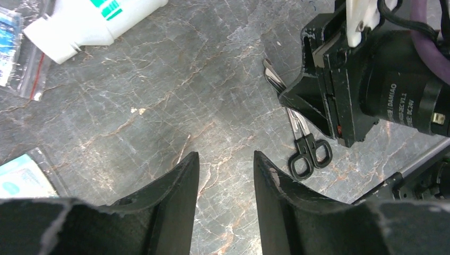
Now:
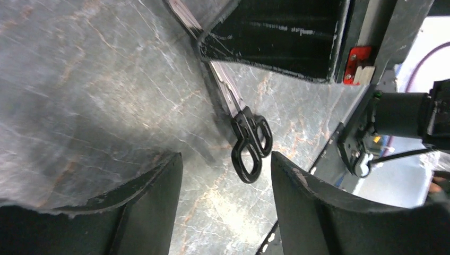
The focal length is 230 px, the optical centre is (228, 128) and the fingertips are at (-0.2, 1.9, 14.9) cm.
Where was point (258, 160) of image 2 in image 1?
[311, 169]
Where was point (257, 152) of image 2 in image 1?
[311, 164]
